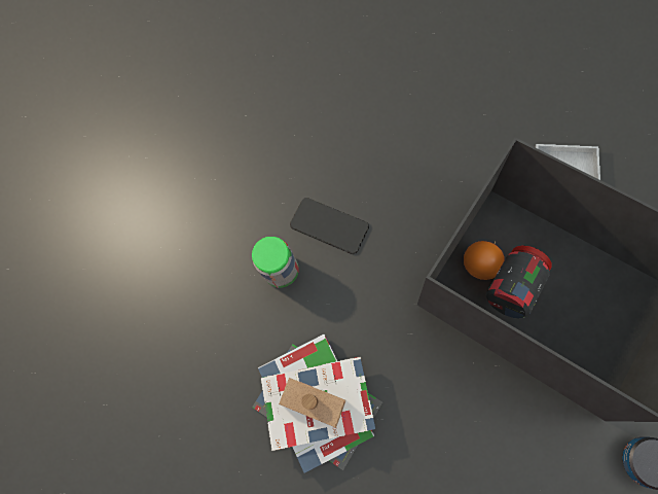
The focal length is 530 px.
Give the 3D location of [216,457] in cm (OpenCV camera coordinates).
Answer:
(-21.6, 40.4, 101.7)

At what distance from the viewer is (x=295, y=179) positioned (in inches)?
46.56

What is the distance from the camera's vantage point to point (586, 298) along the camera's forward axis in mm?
1043

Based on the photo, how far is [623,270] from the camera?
105.4 cm

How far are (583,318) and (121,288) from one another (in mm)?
949

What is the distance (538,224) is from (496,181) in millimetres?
127

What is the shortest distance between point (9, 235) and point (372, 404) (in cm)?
89.4

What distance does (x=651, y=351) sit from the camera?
0.95 m

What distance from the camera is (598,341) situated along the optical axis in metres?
1.02

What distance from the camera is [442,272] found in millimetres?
1085

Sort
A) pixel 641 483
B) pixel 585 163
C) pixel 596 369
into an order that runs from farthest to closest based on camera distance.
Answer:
1. pixel 585 163
2. pixel 596 369
3. pixel 641 483

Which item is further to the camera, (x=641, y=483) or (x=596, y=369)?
(x=596, y=369)

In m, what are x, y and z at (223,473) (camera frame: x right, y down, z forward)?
(-0.200, 0.431, 1.007)

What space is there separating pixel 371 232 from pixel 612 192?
0.46 metres

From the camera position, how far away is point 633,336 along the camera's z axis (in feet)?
3.33

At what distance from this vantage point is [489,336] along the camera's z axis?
0.94m

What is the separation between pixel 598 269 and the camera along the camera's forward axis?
1059 mm

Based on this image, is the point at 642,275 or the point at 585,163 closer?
the point at 642,275

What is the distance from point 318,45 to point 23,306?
35.30 inches

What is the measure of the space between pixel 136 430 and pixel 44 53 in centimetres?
97.6

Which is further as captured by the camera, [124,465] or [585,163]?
[585,163]

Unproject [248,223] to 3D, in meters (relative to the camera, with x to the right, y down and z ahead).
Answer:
(-0.177, -0.051, 1.160)

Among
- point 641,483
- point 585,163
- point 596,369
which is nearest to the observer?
point 641,483
